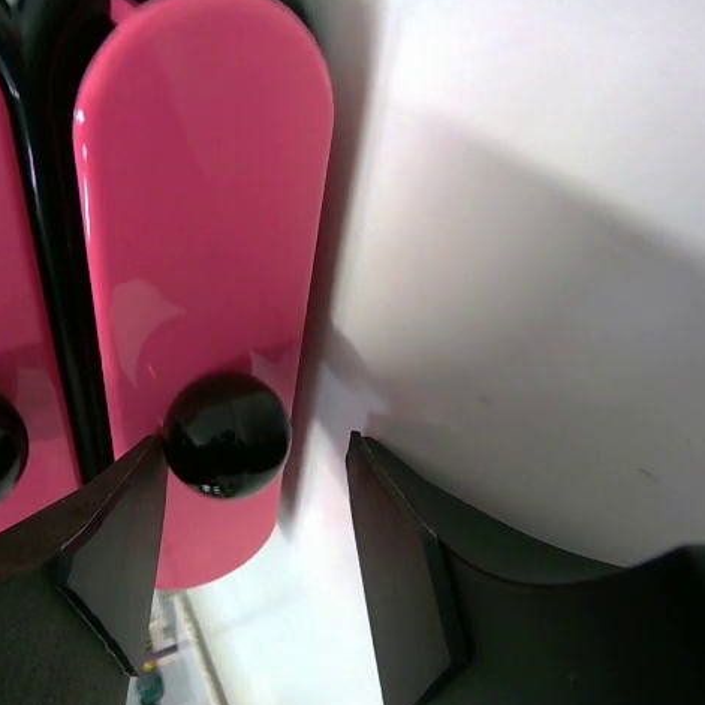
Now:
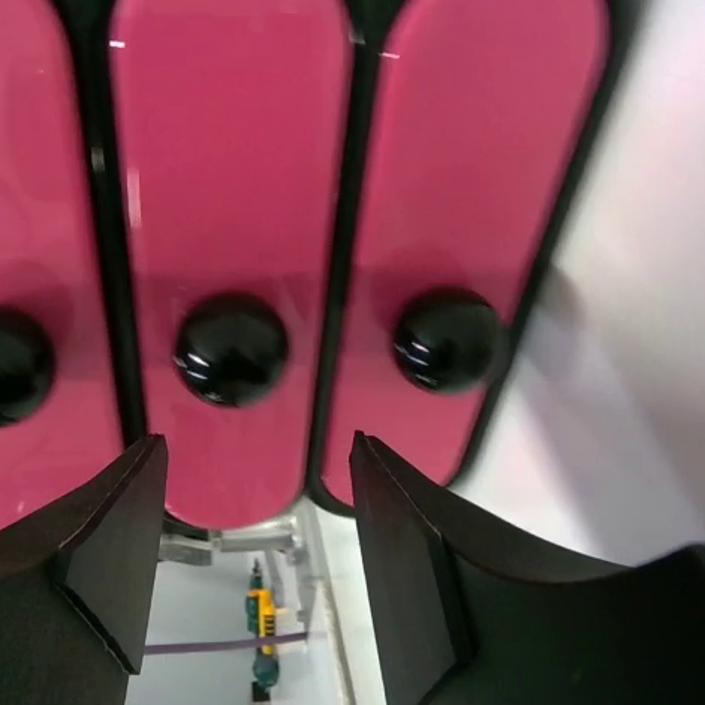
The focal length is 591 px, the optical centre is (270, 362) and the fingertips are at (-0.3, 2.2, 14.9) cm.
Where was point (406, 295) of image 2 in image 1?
[178, 383]
